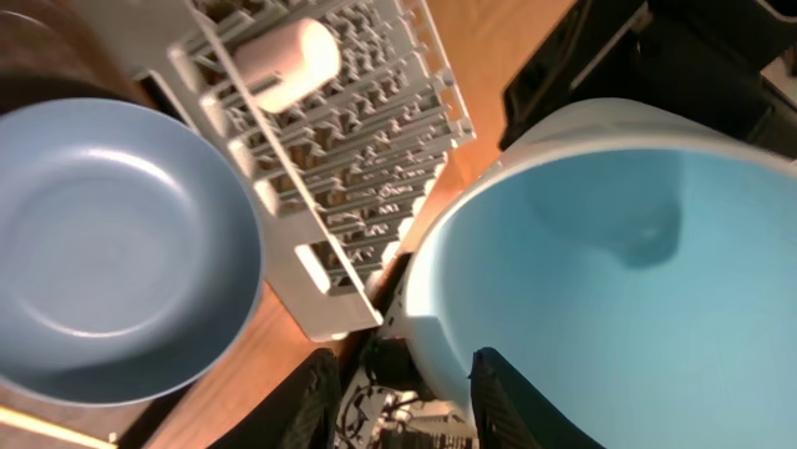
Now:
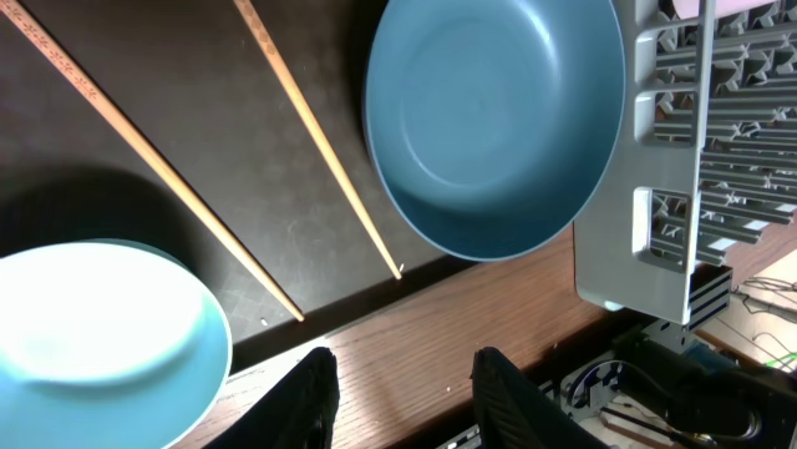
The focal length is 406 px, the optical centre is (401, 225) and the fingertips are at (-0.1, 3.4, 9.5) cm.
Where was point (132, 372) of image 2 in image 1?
out of view
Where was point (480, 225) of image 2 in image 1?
[177, 348]
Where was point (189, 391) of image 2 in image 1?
out of view
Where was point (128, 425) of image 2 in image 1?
out of view
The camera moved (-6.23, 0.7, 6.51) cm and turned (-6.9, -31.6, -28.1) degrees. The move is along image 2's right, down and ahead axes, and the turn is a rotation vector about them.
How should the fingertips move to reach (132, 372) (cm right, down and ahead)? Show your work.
In image 1: out of view, so can't triangulate
Estimated depth: about 23.3 cm
Right of the camera: about -15.7 cm
Down from the camera: about 8.5 cm
Offset = (right, down, depth) - fingertips = (-15.7, 8.5, 23.3) - (-0.1, 3.4, 9.5) = (-15.6, 5.1, 13.8) cm
Between the fingers? no
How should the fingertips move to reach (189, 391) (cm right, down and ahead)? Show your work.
In image 1: out of view, so can't triangulate
Estimated depth: about 22.4 cm
Right of the camera = (x - centre x) * depth / focal length = (189 - 401) * 22.4 / 406 = -11.7 cm
Down from the camera = (y - centre y) * depth / focal length = (391 - 225) * 22.4 / 406 = 9.2 cm
Offset = (right, down, depth) - fingertips = (-11.7, 9.2, 22.4) - (-0.1, 3.4, 9.5) = (-11.6, 5.8, 12.9) cm
Between the fingers? no
